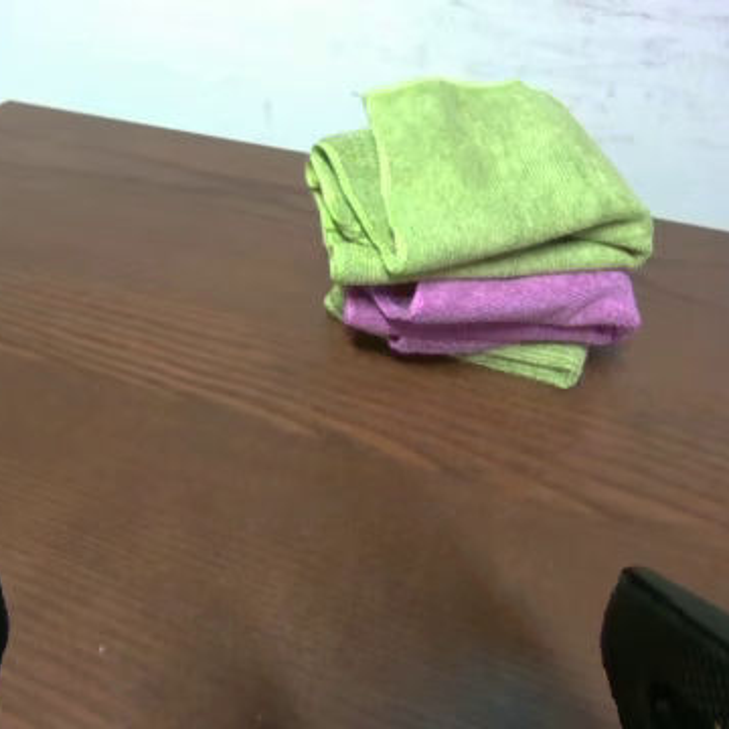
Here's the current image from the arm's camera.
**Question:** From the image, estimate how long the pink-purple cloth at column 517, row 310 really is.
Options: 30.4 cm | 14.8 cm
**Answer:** 14.8 cm

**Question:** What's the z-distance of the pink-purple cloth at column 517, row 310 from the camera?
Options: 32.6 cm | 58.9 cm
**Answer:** 32.6 cm

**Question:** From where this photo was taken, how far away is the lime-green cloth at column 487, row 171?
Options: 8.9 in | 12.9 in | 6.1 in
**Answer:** 12.9 in

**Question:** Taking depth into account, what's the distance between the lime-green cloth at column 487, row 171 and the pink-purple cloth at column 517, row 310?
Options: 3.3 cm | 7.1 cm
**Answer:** 7.1 cm

